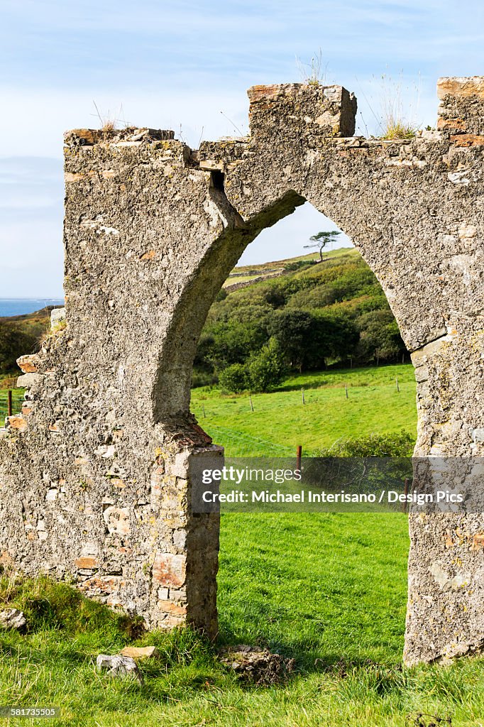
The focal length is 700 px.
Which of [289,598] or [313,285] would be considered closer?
[289,598]

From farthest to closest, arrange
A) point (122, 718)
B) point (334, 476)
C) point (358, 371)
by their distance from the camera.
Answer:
point (358, 371), point (334, 476), point (122, 718)

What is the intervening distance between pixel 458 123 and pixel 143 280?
2.57m

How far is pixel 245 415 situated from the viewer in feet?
80.1

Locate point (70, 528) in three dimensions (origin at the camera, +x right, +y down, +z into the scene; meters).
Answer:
(-1.41, 1.36, 5.75)

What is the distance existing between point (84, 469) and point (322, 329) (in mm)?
27360

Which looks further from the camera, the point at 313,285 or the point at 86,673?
the point at 313,285

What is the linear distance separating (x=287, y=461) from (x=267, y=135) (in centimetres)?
1248

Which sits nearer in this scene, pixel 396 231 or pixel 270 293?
pixel 396 231

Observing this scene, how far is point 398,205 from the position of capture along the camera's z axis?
4.81 m

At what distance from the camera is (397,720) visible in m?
3.74

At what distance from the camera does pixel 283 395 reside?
27188 mm

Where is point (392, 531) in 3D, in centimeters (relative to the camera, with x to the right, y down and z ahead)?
(291, 324, 1348)

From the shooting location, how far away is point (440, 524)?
466 cm

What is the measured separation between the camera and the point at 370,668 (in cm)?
473

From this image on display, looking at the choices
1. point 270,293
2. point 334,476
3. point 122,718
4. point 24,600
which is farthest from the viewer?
point 270,293

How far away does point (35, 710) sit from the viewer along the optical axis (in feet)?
13.8

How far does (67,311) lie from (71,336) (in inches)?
8.3

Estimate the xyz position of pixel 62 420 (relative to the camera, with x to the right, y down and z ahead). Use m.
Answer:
(-1.50, 0.48, 5.83)

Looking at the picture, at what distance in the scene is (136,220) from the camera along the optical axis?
5.55 meters

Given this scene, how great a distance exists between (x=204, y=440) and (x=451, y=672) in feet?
7.95

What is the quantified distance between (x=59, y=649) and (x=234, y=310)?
32.1 m

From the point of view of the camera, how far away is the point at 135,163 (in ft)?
18.3
